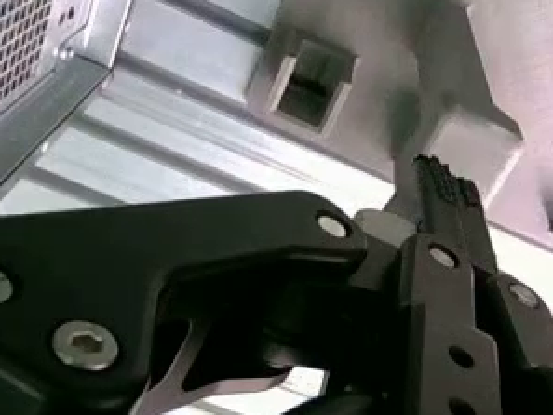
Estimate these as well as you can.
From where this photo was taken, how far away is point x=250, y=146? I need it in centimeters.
It's 38.6 centimeters away.
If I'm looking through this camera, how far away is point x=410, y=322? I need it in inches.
Its depth is about 3.8 inches.
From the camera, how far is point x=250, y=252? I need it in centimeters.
10.4 centimeters, roughly.
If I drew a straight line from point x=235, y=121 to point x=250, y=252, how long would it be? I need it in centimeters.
28.1 centimeters
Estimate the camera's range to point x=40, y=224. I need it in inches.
Roughly 3.6 inches.
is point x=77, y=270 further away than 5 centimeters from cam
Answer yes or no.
Yes
